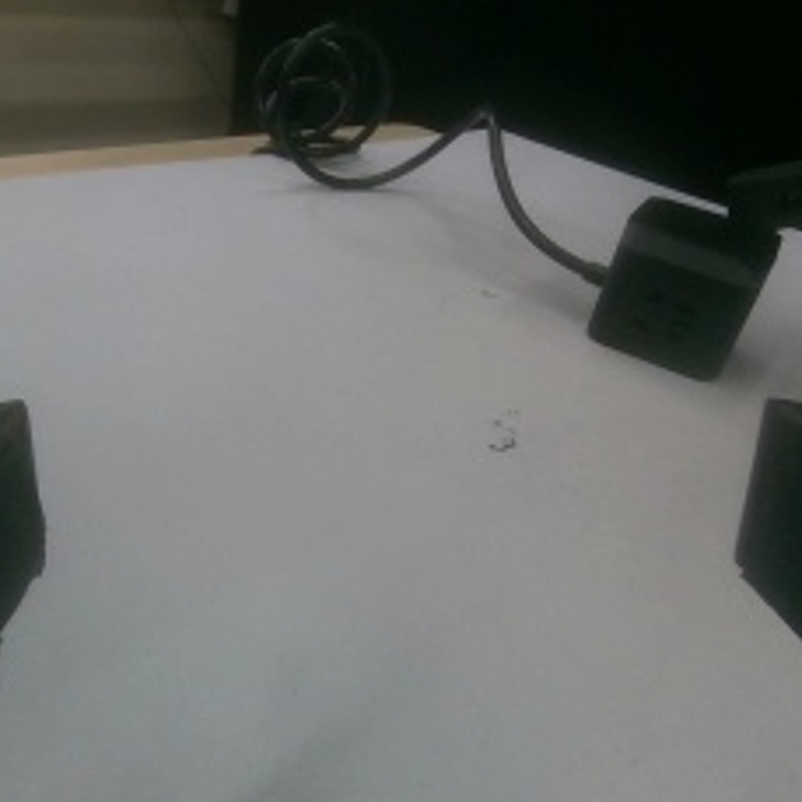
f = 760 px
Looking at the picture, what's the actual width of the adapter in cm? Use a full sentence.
Width-wise, the adapter comes in at 5.7 cm.
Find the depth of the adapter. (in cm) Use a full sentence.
Looking through the camera, the adapter is about 31.3 cm away.
